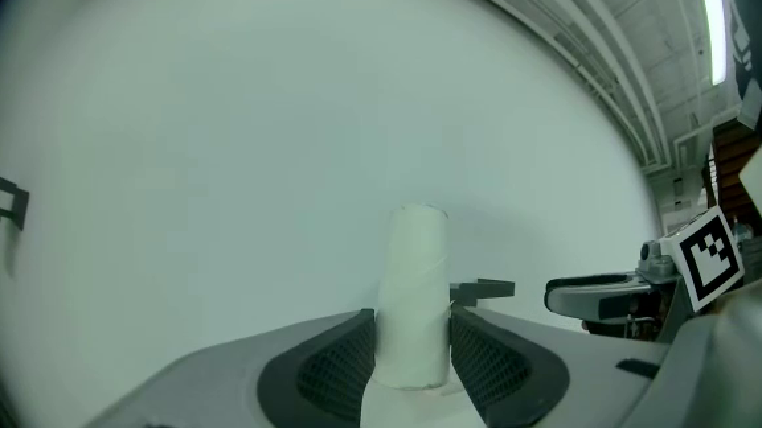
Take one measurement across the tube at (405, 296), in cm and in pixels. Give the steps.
Physical span ≈ 3.9 cm
Edges: (378, 295), (449, 298)
Apparent span = sqrt((449 - 378)^2 + (298 - 295)^2) = 71 px
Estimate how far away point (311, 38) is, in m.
0.355
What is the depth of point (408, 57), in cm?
44.7
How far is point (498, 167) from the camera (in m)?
0.459
